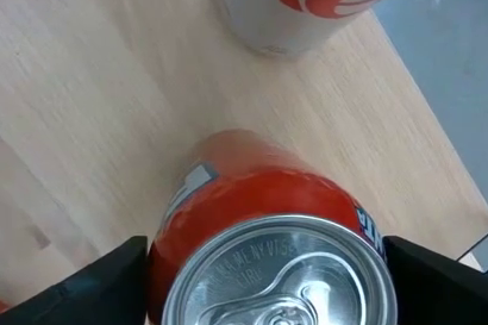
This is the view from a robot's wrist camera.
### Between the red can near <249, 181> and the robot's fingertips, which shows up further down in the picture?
the robot's fingertips

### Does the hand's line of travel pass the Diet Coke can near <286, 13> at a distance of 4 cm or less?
no

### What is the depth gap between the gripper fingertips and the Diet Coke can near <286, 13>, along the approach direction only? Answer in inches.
2.4 in

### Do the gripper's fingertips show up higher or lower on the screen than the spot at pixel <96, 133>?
lower

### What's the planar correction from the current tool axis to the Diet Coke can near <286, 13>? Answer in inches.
0.2 in to the right, then 2.7 in up

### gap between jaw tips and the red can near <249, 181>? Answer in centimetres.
2.8 cm

